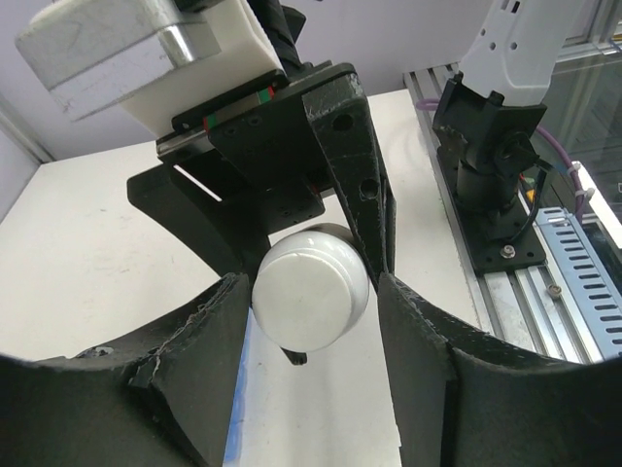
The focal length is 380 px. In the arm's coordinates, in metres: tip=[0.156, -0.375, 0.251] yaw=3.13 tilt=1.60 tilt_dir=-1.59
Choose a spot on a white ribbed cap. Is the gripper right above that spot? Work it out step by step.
White ribbed cap: at (311, 289)
Where the gripper would land: (311, 283)
Offset right in the image ~ 0.002 m
Offset up in the image ~ -0.008 m
Image right, in the arm's axes = (cos(yaw), sin(yaw)) = (cos(3.13), sin(3.13)) = (-1.000, 0.012)
Image up, in the arm's axes = (-sin(yaw), cos(yaw)) = (-0.012, -1.000)
Move = offset right * image right + offset up * image up = 0.002 * (-1.000, 0.012) + (-0.008) * (-0.012, -1.000) = (-0.002, 0.008) m
Target = tip + move = (0.156, -0.375) + (-0.002, 0.008) = (0.154, -0.367) m
Length of the move = sqrt((-0.002)**2 + 0.008**2) = 0.008 m
Lined up (within 0.02 m)? 0.008 < 0.02, so yes
